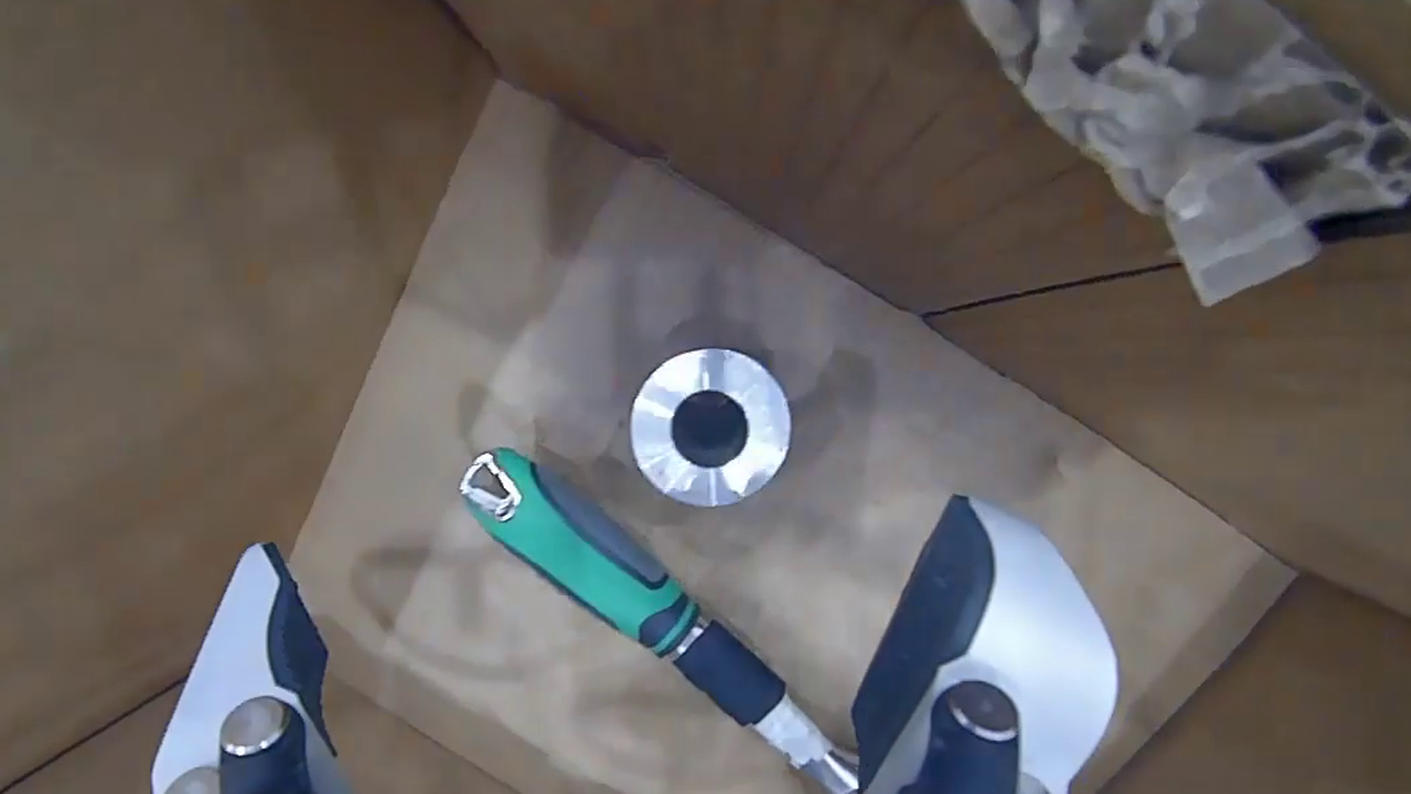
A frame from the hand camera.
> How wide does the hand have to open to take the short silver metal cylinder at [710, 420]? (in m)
0.041 m.
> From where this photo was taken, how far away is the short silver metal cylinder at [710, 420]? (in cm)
16.8 cm.
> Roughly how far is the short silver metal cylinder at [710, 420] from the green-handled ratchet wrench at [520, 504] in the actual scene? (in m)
0.070 m.
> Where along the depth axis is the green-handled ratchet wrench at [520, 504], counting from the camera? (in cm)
20.4 cm.
